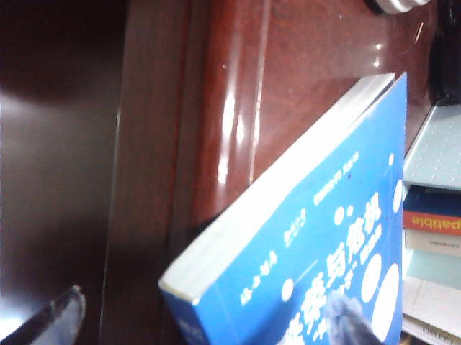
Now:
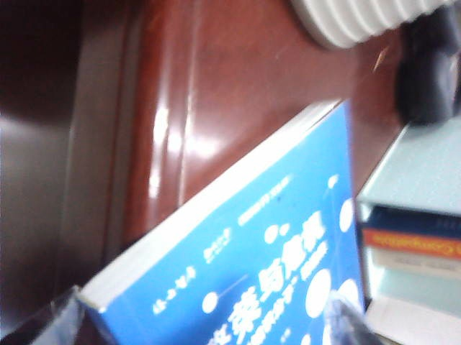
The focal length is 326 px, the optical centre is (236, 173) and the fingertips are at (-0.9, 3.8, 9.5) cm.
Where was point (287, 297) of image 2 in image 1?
[348, 282]
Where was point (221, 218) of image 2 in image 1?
[300, 197]
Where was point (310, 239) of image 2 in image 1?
[369, 221]
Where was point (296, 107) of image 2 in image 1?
[353, 77]
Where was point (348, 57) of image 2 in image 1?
[395, 25]
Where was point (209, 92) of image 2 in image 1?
[279, 51]
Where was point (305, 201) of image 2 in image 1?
[368, 181]
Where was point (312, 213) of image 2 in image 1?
[373, 194]
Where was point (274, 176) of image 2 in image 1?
[345, 152]
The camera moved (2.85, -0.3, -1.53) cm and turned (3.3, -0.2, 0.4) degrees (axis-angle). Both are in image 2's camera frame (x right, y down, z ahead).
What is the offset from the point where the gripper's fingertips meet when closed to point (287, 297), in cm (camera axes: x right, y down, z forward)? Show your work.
Match in image 1: (348, 282)
Lens distortion: small
With the camera's turn undone = (348, 282) rotated by (-3.3, 0.2, -0.4) degrees = (353, 303)
Disparity in x = 353 - 287 = 66 px
Pixels from centre = 353 - 236 = 117 px
Depth = (focal length * move right - pixels from centre * move ahead) / disparity = (326 * 2.85 - 117 * (-1.53)) / 66 = (929.1 - (-179.01)) / 66 = 1108.11 / 66 = 16.8 cm
Right of the camera = (x - centre x) * depth / focal length = (287 - 236) * 16.8 / 326 = 2.6 cm
Down from the camera = (y - centre y) * depth / focal length = (297 - 173) * 16.8 / 326 = 6.4 cm
Offset = (right, down, depth) - fingertips = (2.6, 6.4, 16.8) - (-0.9, 3.8, 9.5) = (3.5, 2.6, 7.3) cm
Between the fingers? no
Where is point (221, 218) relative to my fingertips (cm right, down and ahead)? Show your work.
Match in image 1: (300, 197)
Lens distortion: small
With the camera's turn undone = (300, 197) rotated by (-3.3, 0.2, -0.4) degrees = (302, 216)
Disparity in x = 302 - 221 = 81 px
Pixels from centre = 302 - 236 = 66 px
Depth = (focal length * move right - pixels from centre * move ahead) / disparity = (326 * 2.85 - 66 * (-1.53)) / 81 = (929.1 - (-100.98)) / 81 = 1030.08 / 81 = 12.7 cm
Right of the camera = (x - centre x) * depth / focal length = (221 - 236) * 12.7 / 326 = -0.6 cm
Down from the camera = (y - centre y) * depth / focal length = (218 - 173) * 12.7 / 326 = 1.8 cm
Offset = (right, down, depth) - fingertips = (-0.6, 1.8, 12.7) - (-0.9, 3.8, 9.5) = (0.3, -2.0, 3.2) cm
Between the fingers? no
